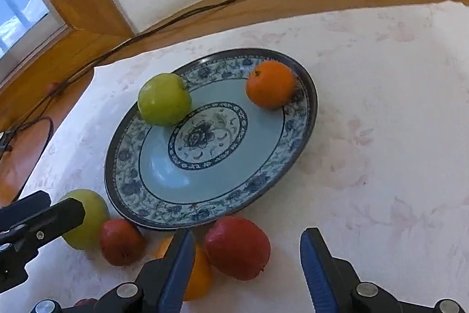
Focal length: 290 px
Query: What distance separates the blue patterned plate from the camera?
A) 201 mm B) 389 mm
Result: A
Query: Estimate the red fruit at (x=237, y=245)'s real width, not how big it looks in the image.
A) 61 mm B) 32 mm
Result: B
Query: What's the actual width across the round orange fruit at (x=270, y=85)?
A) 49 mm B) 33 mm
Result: B
